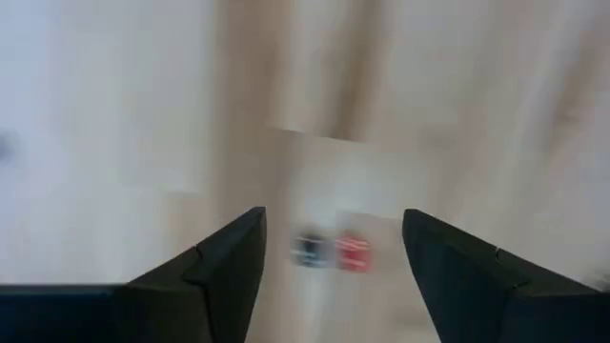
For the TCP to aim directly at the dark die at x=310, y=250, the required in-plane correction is one centimetre to the left and five centimetres down.
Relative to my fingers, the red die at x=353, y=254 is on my right.
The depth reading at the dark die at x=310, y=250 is nineteen centimetres.
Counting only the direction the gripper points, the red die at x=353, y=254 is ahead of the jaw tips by six centimetres.
